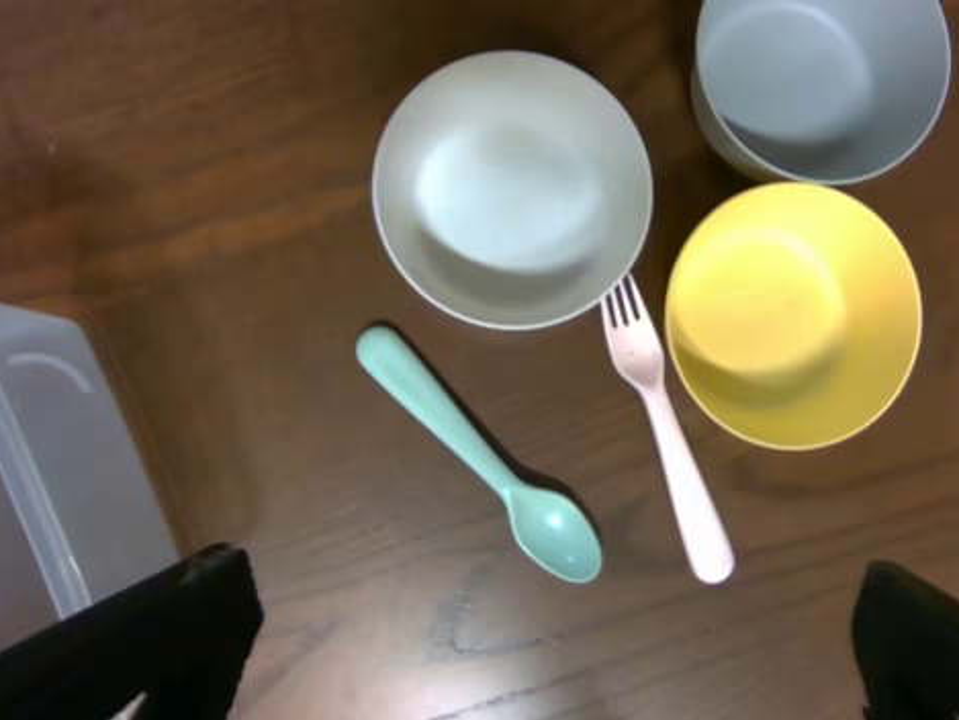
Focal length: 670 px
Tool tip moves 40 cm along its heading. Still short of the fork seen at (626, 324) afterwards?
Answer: No.
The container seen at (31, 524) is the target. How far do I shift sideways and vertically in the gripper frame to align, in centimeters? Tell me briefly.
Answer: Shift 16.4 cm left and 6.1 cm down.
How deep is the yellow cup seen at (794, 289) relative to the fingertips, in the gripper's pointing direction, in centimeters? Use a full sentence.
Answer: Projected onto the approach axis, the distance from the fingertips to the yellow cup seen at (794, 289) comes to 25.2 cm.
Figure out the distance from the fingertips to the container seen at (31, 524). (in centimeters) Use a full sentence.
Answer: The container seen at (31, 524) is located 19.9 cm from the end effector's fingertips.
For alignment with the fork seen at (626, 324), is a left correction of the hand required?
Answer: No.
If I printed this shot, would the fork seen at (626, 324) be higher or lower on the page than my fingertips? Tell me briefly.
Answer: The fork seen at (626, 324) is higher in the shot.
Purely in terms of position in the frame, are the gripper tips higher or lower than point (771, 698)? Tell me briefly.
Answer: The gripper tips are higher in the frame.
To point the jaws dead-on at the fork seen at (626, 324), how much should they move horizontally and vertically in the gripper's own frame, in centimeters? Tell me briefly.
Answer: Move the gripper 3.8 cm right and 4.7 cm down.
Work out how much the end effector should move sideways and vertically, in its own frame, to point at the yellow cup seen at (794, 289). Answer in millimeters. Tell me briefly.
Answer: The gripper should go 125 mm right and 34 mm down.
